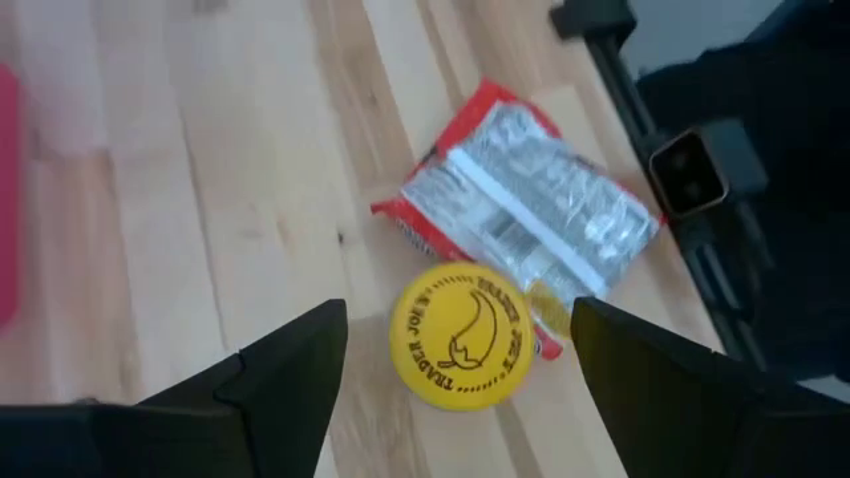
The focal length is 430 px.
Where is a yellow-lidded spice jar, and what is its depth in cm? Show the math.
Pixel: (462, 336)
Edge pixels: (462, 262), (462, 409)
Span in the image = 409 − 262 = 147 px
Real span ≈ 4.8 cm
Distance = focal length × real span / span in the image = 430 × 4.8 / 147 = 14.0 cm
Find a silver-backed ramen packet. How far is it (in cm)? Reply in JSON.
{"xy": [517, 211], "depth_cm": 22.9}
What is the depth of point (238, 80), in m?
0.279
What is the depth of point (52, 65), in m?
0.273
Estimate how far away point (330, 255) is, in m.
0.253
